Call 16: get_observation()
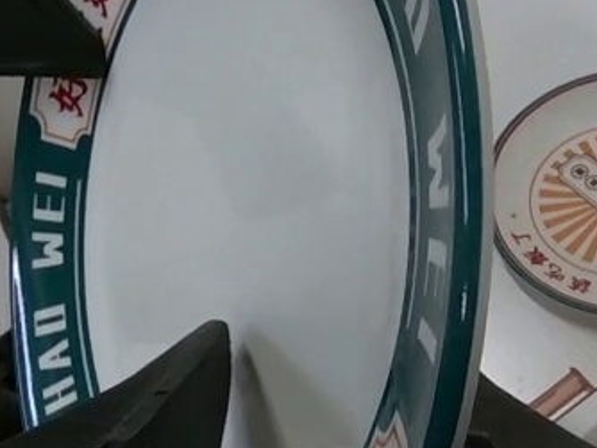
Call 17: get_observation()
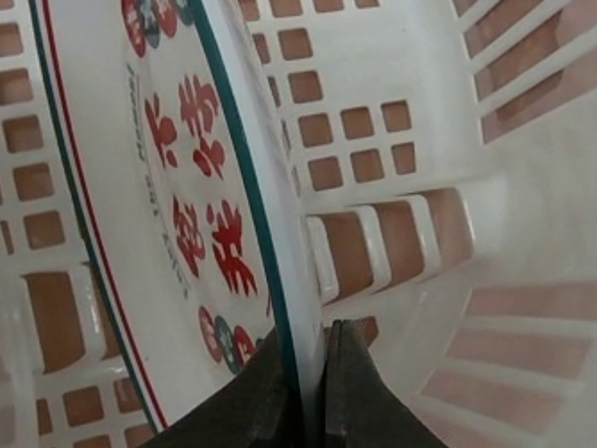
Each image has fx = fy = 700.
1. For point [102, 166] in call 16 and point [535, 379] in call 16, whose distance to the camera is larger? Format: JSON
{"value": "point [535, 379] in call 16"}
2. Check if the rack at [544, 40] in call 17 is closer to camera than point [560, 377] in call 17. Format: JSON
{"value": false}
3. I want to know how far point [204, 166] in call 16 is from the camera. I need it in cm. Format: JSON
{"value_cm": 17.5}
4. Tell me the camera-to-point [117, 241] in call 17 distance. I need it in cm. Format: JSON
{"value_cm": 25.8}
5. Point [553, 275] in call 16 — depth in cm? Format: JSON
{"value_cm": 46.5}
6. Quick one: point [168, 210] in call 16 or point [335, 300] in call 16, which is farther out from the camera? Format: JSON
{"value": "point [168, 210] in call 16"}
